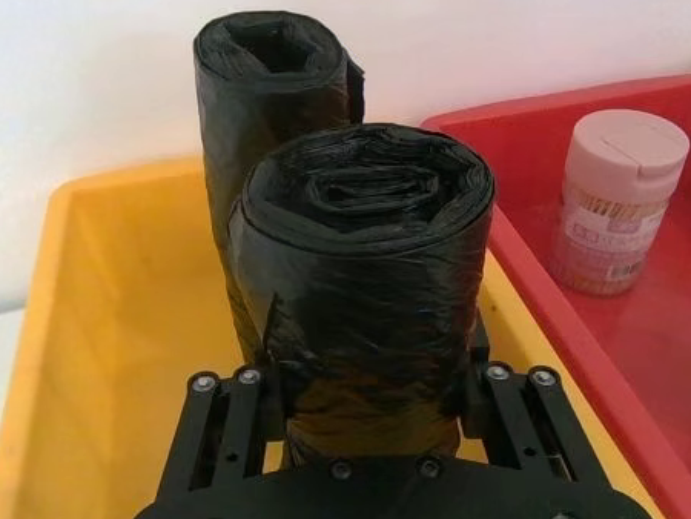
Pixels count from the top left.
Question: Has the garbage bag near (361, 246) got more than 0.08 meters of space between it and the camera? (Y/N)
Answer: Y

